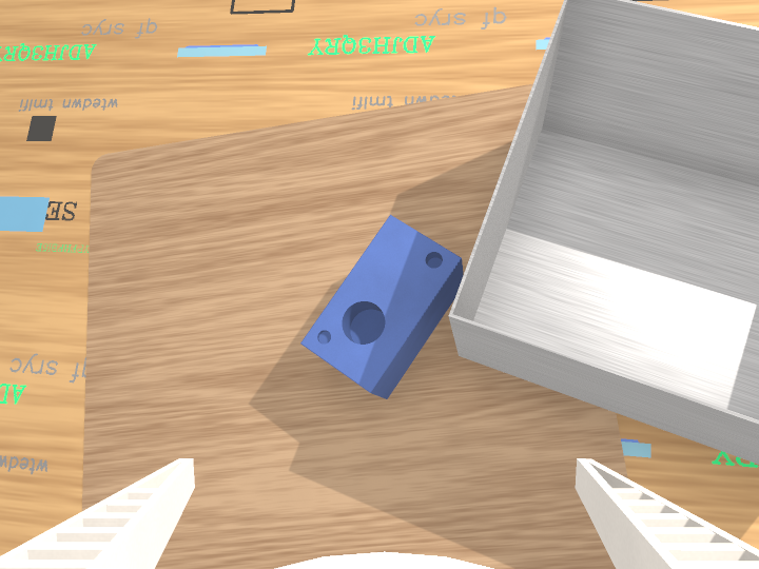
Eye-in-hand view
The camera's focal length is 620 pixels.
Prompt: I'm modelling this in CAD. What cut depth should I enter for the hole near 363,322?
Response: 2.8 cm.

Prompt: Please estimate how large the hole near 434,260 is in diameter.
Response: 1.1 cm.

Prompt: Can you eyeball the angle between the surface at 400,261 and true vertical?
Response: 90 deg.

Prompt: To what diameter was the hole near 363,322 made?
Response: 2.9 cm.

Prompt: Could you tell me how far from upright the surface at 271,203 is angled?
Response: 90 deg.

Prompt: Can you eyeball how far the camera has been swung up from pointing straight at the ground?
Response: 16 deg.

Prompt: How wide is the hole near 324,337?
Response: 0.9 cm.

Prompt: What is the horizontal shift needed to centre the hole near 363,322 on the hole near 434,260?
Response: 6.2 cm.

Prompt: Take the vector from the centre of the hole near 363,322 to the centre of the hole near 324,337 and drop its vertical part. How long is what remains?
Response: 2.8 cm.

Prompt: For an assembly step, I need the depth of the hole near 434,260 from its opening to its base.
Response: 1.4 cm.

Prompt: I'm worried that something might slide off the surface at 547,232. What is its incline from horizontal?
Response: 0 deg.

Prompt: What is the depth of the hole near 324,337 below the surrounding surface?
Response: 0.4 cm.

